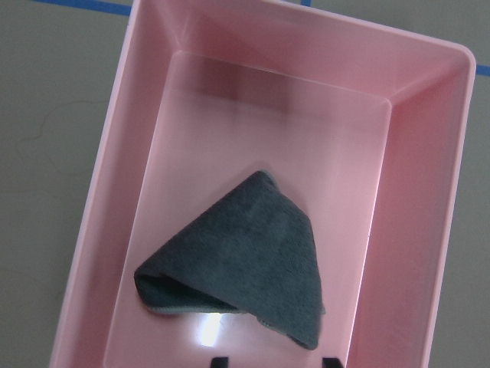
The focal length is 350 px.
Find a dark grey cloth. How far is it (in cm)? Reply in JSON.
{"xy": [243, 257], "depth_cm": 30.3}
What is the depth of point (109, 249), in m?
0.282
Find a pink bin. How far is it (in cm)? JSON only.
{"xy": [347, 106], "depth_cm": 35.2}
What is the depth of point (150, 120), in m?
0.320
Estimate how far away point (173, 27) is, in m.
0.302
